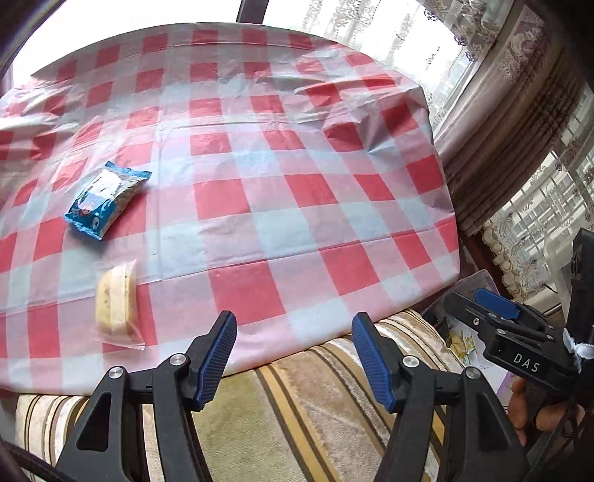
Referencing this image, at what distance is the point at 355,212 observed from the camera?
11.07 inches

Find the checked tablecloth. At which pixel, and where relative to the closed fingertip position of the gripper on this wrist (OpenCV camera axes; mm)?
(260,178), offset (-39, -130, 135)

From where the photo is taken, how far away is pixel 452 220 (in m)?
0.316

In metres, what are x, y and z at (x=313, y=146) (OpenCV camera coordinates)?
(0.033, -0.174, 0.332)

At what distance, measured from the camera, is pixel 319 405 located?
0.379ft

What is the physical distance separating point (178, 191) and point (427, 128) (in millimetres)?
392

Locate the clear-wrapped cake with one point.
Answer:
(117, 304)

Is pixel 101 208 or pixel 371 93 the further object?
pixel 371 93

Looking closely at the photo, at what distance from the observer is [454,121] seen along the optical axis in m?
0.749

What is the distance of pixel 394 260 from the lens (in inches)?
10.26

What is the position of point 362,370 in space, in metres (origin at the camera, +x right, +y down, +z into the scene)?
(0.047, 0.079, 0.138)

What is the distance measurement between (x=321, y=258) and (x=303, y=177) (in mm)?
120

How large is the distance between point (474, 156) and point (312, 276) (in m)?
1.170

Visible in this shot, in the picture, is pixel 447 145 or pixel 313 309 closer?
pixel 313 309

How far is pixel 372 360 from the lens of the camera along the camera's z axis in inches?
3.13

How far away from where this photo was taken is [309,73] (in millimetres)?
363

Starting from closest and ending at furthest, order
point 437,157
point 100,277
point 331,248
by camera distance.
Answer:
point 100,277 → point 331,248 → point 437,157

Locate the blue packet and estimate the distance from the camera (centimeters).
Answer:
(106, 200), 17.1 centimeters

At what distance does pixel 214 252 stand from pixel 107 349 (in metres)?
0.135

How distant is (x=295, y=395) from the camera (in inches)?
4.84
